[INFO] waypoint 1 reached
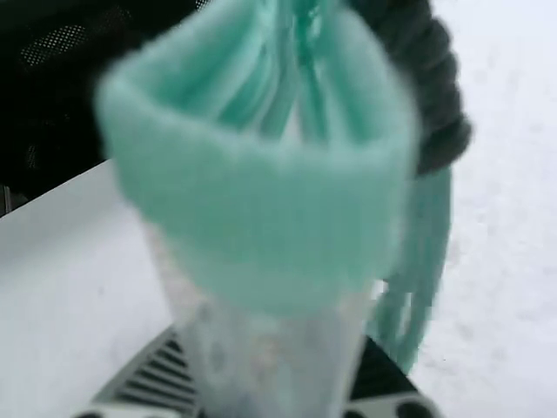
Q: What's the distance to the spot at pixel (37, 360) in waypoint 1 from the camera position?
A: 30.9 cm
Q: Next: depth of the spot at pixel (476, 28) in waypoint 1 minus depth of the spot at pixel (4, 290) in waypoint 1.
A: 13.3 cm
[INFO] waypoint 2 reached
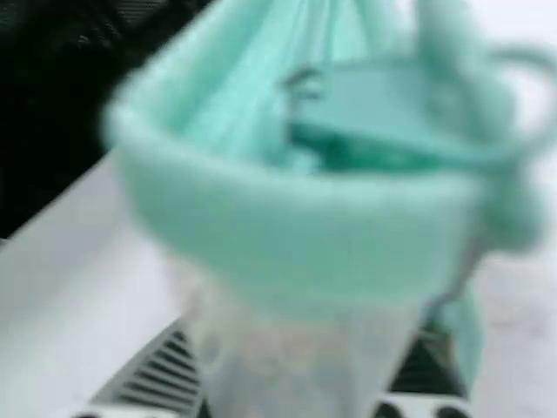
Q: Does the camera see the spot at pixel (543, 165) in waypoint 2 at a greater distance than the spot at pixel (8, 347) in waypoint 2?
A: No
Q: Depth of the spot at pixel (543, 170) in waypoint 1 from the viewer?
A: 32.5 cm
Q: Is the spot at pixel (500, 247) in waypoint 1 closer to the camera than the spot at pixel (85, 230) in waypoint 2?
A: Yes
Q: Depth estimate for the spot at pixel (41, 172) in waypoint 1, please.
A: 55.2 cm
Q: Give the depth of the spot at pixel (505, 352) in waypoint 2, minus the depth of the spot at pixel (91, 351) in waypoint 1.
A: -10.7 cm
